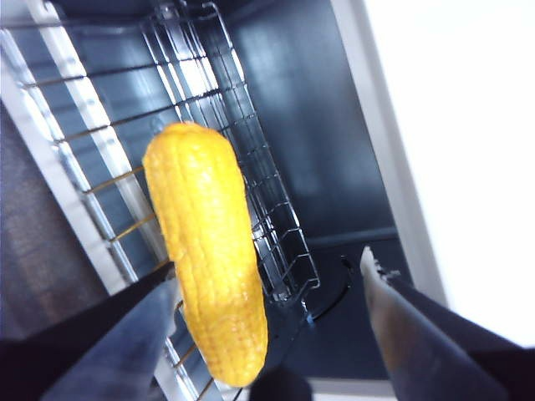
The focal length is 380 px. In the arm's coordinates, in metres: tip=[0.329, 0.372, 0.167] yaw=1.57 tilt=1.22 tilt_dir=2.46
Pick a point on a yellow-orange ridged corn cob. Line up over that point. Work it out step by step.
Yellow-orange ridged corn cob: pixel (210, 251)
Spot straight below the gripper: (27, 305)
Offset right in the image ≈ 0.012 m
Offset up in the image ≈ 0.017 m
Image right, in the arm's axes = (cos(yaw), sin(yaw)) = (cos(1.57), sin(1.57)) = (0.001, 1.000)
Image up, in the arm's axes = (-sin(yaw), cos(yaw)) = (-1.000, 0.001)
Move = offset right × image right + offset up × image up = 0.012 × (0.001, 1.000) + 0.017 × (-1.000, 0.001) = (-0.017, 0.012) m
New position = tip + move = (0.329, 0.372) + (-0.017, 0.012) = (0.312, 0.384) m
Distance to move = √((-0.017)² + 0.012²) = 0.021 m
Already lined up (within 0.02 m)? 0.021 ≥ 0.02, so no
